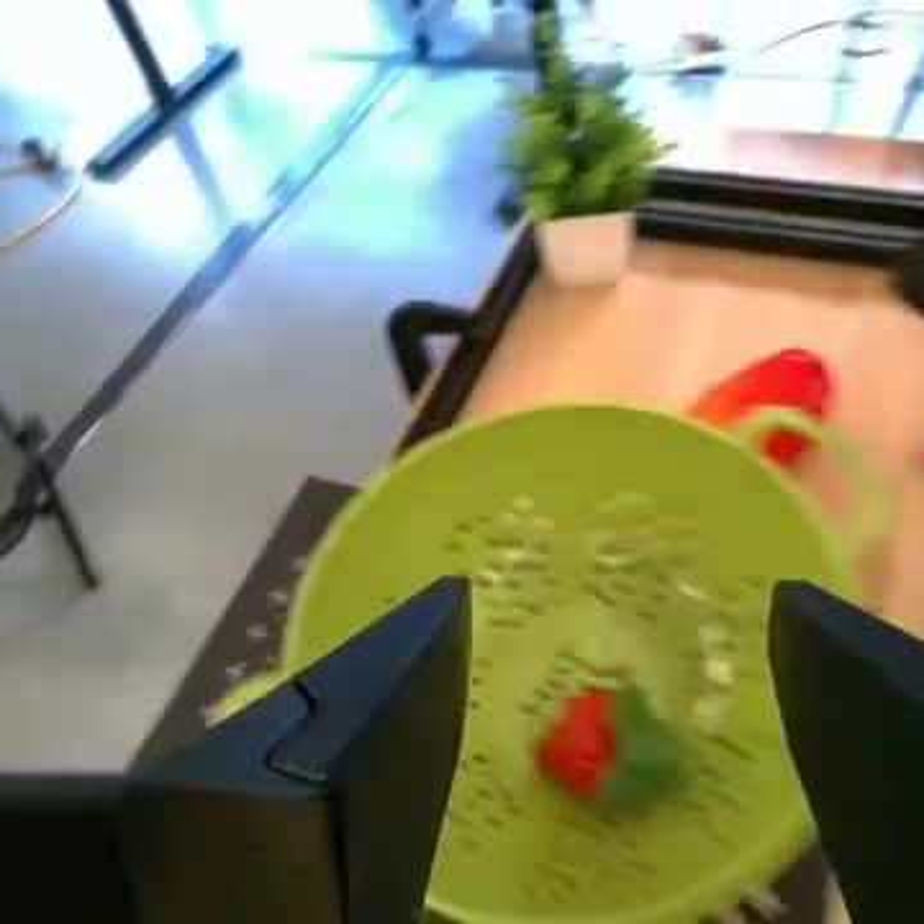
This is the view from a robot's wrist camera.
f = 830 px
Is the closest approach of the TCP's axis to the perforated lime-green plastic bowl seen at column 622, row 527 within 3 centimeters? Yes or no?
no
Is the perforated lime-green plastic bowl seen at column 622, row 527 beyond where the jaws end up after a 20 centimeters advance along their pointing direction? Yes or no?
no
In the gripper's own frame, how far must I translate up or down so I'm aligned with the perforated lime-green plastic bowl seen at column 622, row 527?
down: 5.9 centimeters
